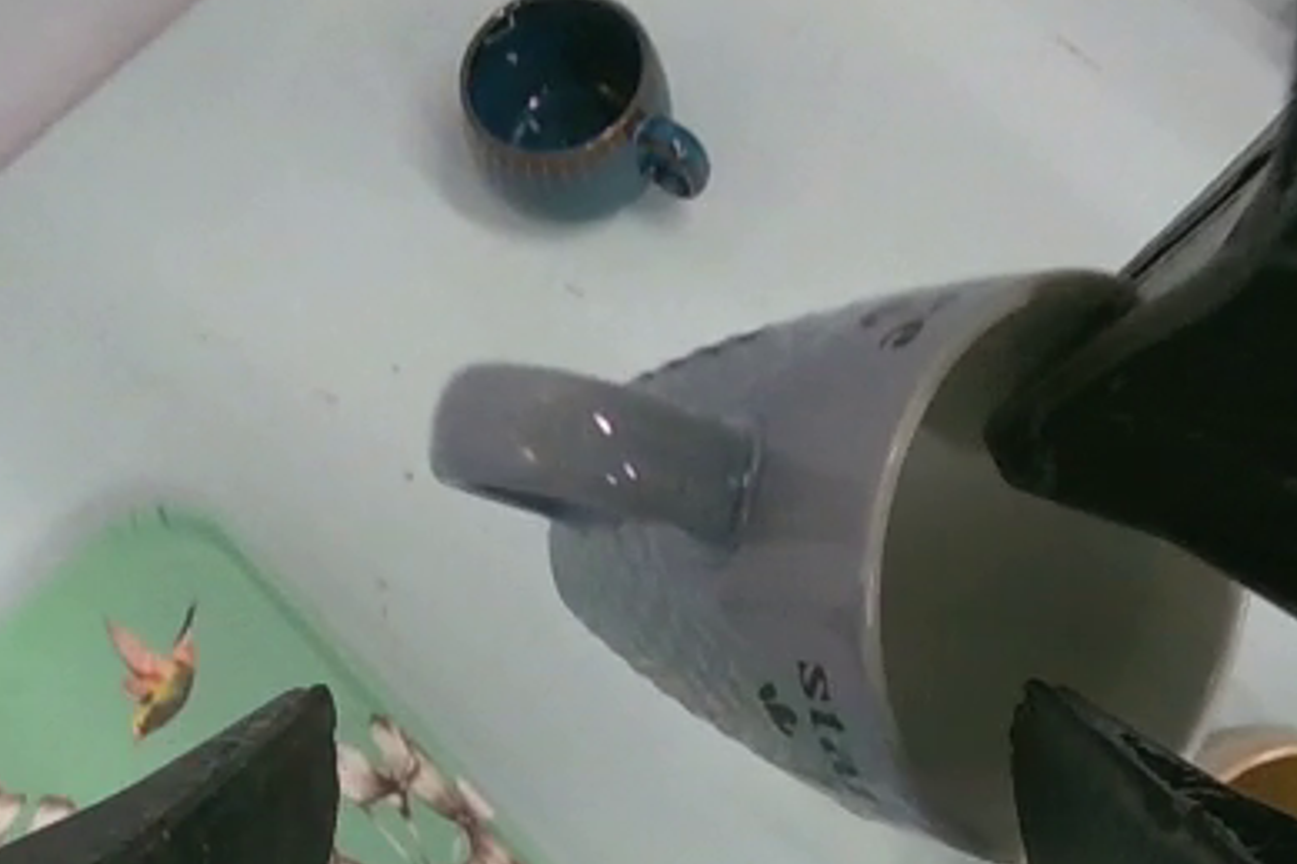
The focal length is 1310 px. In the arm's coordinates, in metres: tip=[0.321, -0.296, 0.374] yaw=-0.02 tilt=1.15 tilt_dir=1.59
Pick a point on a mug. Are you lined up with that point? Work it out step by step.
Mug: pixel (788, 528)
Where the gripper would land, going straight down: (695, 746)
Offset right in the picture ≈ 0.014 m
Offset up in the picture ≈ 0.019 m
Picture right, in the arm's axes = (cos(yaw), sin(yaw)) = (cos(-0.02), sin(-0.02)) = (1.000, -0.020)
Picture up, in the arm's axes = (-sin(yaw), cos(yaw)) = (0.020, 1.000)
Move = offset right * picture right + offset up * picture up = 0.014 * (1.000, -0.020) + 0.019 * (0.020, 1.000) = (0.014, 0.019) m
Goal = tip + move = (0.321, -0.296) + (0.014, 0.019) = (0.335, -0.277) m
Distance to move = sqrt(0.014^2 + 0.019^2) = 0.024 m
Lined up (within 0.02 m)? 0.024 >= 0.02, so no
